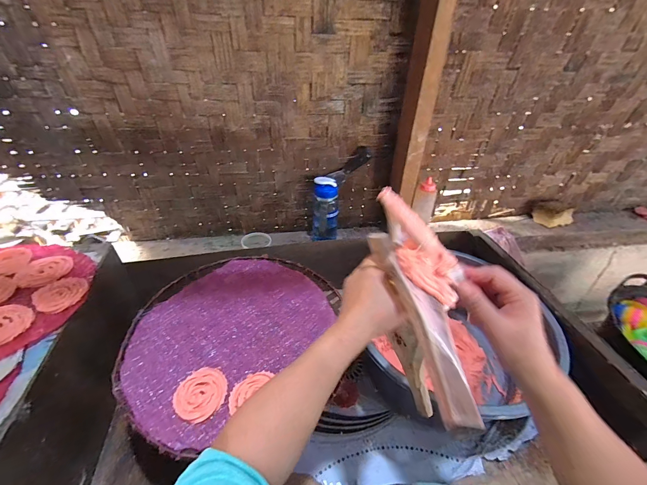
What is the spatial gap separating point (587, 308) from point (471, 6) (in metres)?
1.145

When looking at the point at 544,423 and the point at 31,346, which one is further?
the point at 31,346

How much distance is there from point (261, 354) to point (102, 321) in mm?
352

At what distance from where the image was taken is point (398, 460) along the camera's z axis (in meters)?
0.560

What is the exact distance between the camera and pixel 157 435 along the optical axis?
39.8 cm

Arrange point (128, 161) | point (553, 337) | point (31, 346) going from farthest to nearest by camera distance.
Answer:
point (128, 161)
point (553, 337)
point (31, 346)

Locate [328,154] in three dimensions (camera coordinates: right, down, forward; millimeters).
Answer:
(13, -238, 808)

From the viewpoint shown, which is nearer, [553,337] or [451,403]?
[451,403]

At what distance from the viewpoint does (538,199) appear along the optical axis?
1051 millimetres

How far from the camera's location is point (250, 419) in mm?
282

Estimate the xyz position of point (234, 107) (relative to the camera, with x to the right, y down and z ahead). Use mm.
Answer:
(-205, -310, 690)

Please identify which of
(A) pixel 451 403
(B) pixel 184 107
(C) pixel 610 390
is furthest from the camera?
(B) pixel 184 107

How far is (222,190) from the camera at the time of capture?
83.7 cm

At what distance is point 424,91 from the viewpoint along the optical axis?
25.77 inches

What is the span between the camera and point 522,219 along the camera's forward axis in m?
1.045

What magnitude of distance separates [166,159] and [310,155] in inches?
14.41

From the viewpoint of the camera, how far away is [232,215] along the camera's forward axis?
89.1 cm

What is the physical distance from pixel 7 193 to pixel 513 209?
1.779 meters

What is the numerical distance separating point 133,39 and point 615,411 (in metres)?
1.119

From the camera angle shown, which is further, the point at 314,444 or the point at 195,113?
the point at 195,113

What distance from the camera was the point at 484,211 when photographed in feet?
3.388

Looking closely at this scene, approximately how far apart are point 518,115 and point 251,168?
2.469 feet

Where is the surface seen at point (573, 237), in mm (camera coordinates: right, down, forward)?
(846, -18, 1014)
